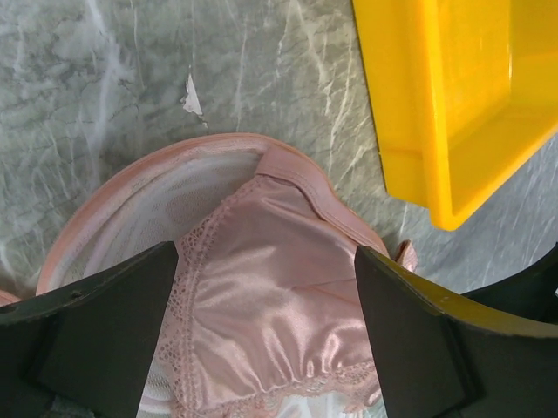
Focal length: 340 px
What's the depth of point [384, 288] in this frame?
Answer: 11.0 centimeters
Tell me if point [271, 113] is farther away than point [236, 238]. Reply YES or NO.
Answer: YES
Nearer to camera: point [463, 392], or point [429, 205]?
Answer: Point [463, 392]
So how far away from us is point [218, 387] in this picture?
Answer: 18.8 centimeters
